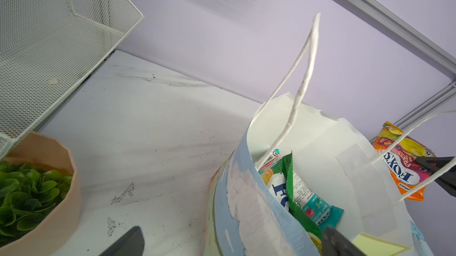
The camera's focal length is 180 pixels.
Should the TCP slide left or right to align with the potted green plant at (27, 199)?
Left.
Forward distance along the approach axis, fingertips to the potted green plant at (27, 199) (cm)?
8.0 centimetres.
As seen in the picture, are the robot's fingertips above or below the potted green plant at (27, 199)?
Below.
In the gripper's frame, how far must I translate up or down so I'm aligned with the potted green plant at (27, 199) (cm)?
5.6 centimetres down.
